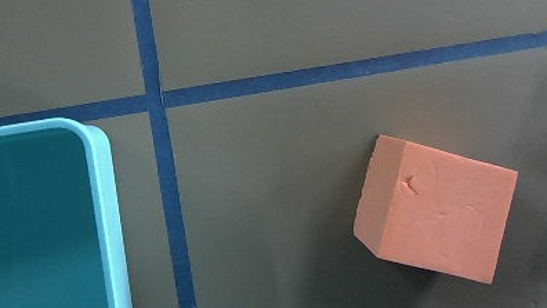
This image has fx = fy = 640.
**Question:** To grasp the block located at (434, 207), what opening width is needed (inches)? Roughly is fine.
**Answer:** 3 in

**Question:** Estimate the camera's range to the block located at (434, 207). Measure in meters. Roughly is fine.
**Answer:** 0.33 m

